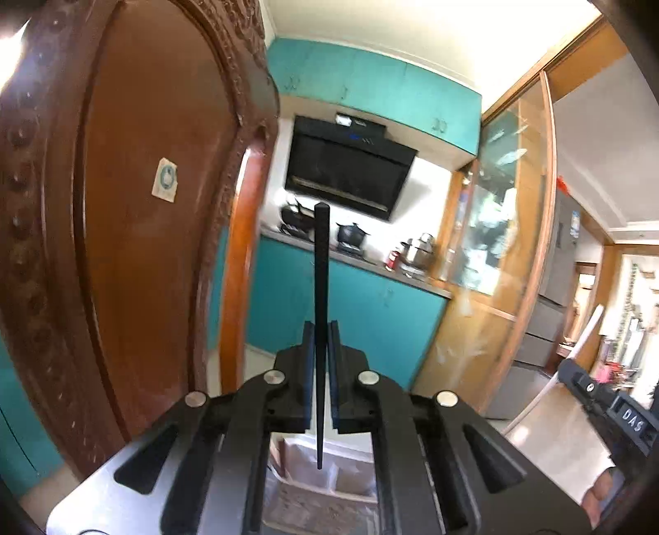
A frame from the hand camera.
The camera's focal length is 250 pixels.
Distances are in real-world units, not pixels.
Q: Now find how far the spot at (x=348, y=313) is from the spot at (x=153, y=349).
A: 143.7 cm.
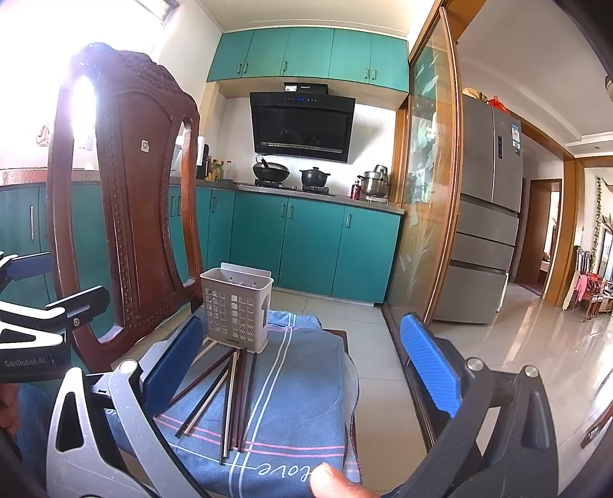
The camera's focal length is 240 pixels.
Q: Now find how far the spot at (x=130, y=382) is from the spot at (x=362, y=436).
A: 94.0 cm.
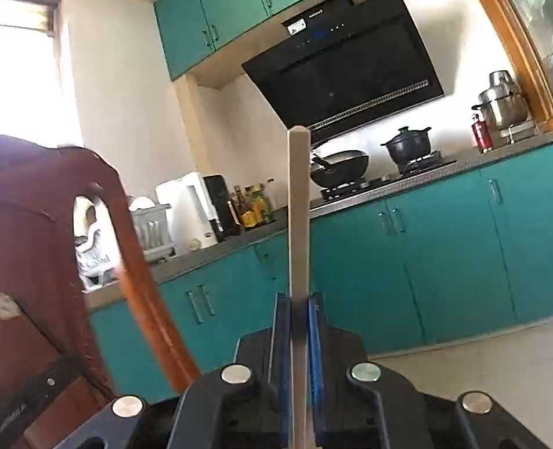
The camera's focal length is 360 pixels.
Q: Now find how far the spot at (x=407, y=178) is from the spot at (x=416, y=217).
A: 16.5 cm.
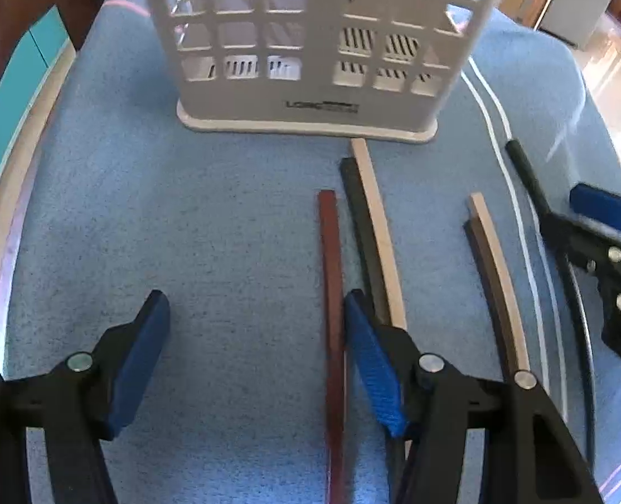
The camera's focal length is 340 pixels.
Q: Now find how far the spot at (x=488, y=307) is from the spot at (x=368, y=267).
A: 5.7 cm.
